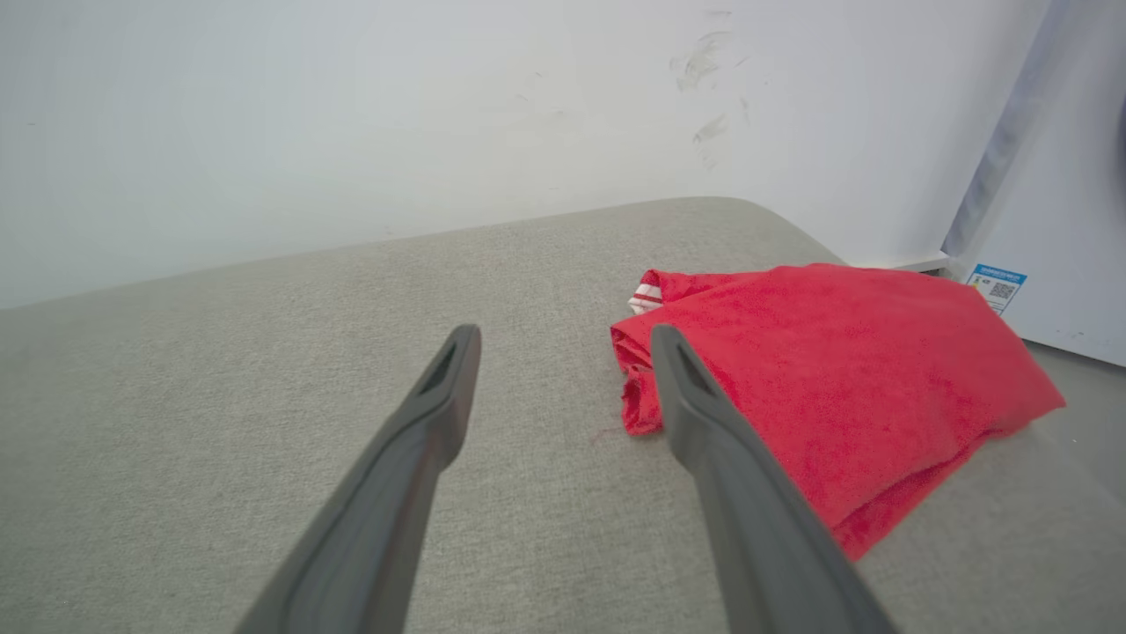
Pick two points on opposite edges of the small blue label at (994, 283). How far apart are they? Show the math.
True size ≈ 7.9 cm
Opposite edges: (973, 268), (1013, 296)
Size in pixels = sqrt((1013 - 973)^2 + (296 - 268)^2) = 49 px
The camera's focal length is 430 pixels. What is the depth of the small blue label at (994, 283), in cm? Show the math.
Depth = focal length * true size / size in pixels = 430 * 7.9 / 49 = 69.3 cm
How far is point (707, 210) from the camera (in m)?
0.457
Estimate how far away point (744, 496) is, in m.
0.066
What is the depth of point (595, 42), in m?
0.524
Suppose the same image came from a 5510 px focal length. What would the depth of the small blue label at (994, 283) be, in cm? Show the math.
Depth = focal length * true size / size in pixels = 5510 * 7.9 / 49 = 888.3 cm
